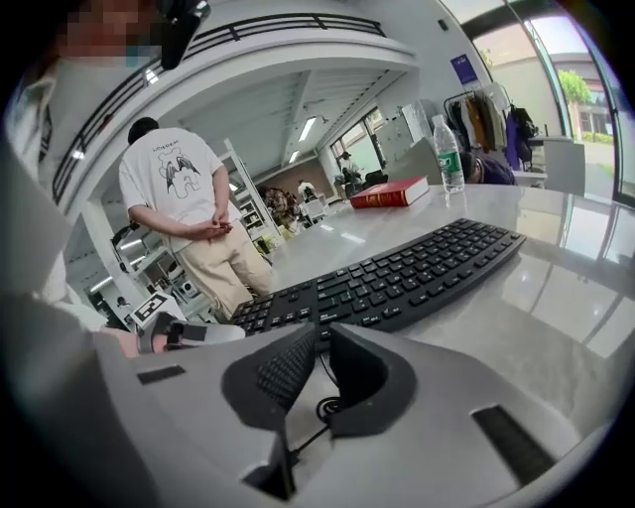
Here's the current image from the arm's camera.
1. Do you think the red book at [389, 193] or the surface at [247, 132] is closer to the camera?
red book at [389, 193]
2. What is the depth value of the surface at [397, 189], in centimeters? Digits only.
42.3
3. Roughly how much farther back than the surface at [437, 299] is the surface at [418, 131], in centimeters? Digits only.
163.5
4. The surface at [431, 166] is less than 400 cm from camera, true?
yes
5. How far is the surface at [356, 218] from where the picture was taken, in centimeters? Digits only.
49.3
6. What distance is the surface at [198, 284] from the camera at, in centimeters? Digits only.
54.9
7. How far apart are the surface at [431, 166] and the red book at [389, 193] in real space, point to point, in centimeters? Digits only.
223.2
